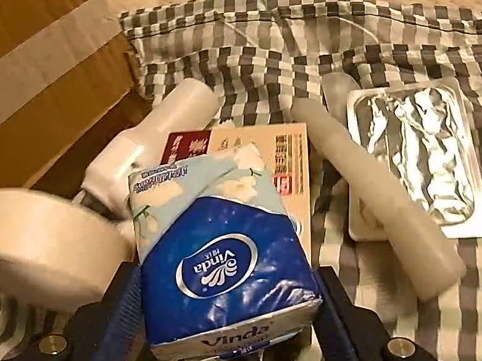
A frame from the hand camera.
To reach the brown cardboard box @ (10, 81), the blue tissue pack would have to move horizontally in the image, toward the left.
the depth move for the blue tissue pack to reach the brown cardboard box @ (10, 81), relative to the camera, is farther
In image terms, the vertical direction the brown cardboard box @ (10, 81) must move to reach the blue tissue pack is down.
